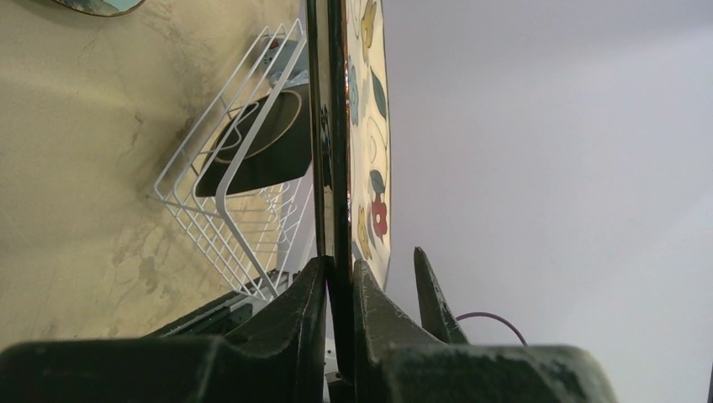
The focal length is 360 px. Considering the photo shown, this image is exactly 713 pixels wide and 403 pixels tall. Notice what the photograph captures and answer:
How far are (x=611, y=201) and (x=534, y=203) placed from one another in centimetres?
15.5

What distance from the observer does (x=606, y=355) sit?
0.768 metres

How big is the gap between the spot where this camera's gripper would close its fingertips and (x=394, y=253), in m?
0.708

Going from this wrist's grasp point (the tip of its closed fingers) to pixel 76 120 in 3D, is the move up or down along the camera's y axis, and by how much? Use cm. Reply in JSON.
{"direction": "up", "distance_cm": 9.8}

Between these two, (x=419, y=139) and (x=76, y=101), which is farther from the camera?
(x=419, y=139)

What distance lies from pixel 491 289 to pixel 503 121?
1.229ft

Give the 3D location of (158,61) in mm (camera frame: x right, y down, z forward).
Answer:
(-230, -161, 408)

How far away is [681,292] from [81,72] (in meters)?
1.046

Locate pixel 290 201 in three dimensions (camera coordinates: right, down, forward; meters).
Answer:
(-0.169, -0.005, 0.867)

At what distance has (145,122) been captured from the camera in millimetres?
399

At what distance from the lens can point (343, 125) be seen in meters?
0.112

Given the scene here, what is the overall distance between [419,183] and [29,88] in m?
0.679

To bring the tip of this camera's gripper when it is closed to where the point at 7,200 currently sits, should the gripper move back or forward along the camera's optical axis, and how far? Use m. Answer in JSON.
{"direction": "forward", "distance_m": 0.126}

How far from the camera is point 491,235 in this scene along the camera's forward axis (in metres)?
0.807

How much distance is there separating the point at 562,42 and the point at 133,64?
2.655ft

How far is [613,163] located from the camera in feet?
2.492

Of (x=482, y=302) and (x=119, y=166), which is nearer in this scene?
(x=119, y=166)

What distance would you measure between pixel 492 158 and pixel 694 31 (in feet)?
1.528

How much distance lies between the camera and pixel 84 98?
0.325 meters

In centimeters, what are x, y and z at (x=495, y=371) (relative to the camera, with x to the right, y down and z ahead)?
(1.2, 1.5, 3.2)

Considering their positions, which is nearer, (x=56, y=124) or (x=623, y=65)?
(x=56, y=124)

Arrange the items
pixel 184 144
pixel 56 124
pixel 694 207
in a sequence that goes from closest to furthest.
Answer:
pixel 56 124 < pixel 184 144 < pixel 694 207

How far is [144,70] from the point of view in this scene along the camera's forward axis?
1.279ft

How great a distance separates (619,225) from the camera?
2.488 ft

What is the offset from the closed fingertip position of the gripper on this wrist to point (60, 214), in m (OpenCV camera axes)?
(-0.257, -0.014, 0.166)

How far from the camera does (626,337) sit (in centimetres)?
76.0

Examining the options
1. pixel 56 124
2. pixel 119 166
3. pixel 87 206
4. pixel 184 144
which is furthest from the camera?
pixel 184 144
